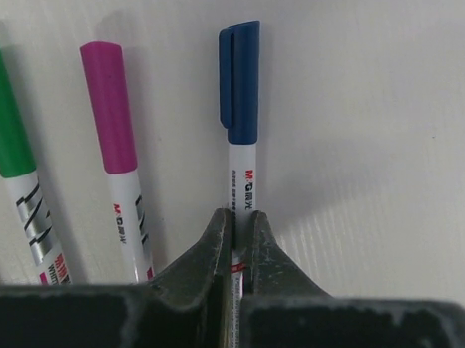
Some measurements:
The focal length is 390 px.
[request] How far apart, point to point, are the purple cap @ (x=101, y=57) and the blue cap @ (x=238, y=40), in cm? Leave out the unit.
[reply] 4.3
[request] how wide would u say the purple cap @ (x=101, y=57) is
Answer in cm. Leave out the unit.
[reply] 1.1
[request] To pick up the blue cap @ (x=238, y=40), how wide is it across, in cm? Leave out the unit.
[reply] 1.3
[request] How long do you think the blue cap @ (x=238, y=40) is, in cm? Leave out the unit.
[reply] 3.8
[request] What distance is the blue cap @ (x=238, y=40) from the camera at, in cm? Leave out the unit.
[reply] 12.3
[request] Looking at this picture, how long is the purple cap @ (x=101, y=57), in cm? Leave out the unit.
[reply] 4.2
